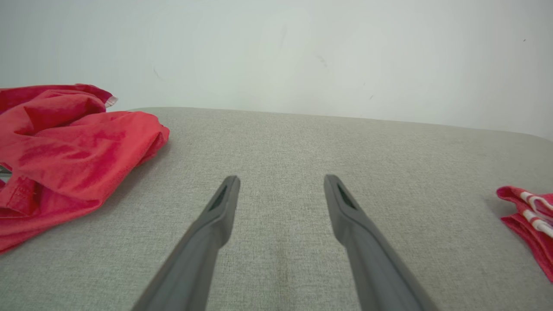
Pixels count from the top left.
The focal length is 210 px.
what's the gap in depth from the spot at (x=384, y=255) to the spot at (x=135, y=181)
6.8 in.
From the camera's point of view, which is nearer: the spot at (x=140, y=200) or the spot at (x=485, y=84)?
The spot at (x=140, y=200).
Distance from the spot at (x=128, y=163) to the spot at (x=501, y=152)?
21.8 in.
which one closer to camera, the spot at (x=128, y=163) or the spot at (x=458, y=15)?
The spot at (x=128, y=163).
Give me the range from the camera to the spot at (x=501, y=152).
13.8 in.
